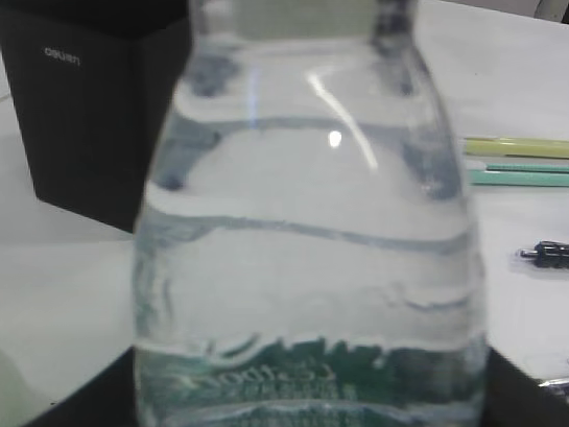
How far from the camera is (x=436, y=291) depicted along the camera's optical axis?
24.1 cm

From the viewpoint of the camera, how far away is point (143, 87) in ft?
0.691

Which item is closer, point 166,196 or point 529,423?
point 529,423

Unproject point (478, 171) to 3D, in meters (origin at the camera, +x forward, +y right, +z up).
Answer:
(0.317, 0.121, 0.026)

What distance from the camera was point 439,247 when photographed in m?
0.266

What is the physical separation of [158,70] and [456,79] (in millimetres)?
323

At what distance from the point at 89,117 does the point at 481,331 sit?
0.637 ft

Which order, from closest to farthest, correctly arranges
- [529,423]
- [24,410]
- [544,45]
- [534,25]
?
[529,423] → [24,410] → [544,45] → [534,25]

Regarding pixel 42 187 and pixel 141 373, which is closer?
pixel 141 373

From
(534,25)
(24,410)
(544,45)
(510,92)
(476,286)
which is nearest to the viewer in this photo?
(24,410)

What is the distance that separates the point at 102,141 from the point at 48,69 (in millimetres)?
36

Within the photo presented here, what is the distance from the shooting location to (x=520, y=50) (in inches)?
20.86

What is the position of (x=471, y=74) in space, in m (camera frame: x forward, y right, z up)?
(0.466, 0.172, 0.128)

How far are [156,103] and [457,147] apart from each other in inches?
8.34

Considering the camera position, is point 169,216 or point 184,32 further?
point 169,216

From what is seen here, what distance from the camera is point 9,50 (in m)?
0.224

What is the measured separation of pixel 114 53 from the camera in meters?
0.203

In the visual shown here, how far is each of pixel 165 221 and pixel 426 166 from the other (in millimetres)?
170

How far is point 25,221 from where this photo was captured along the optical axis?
260 mm

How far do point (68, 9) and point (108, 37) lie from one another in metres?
0.052

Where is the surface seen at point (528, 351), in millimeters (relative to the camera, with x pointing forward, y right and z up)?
(222, 105, -59)

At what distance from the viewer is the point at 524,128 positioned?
0.388m

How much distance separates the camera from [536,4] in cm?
165.4
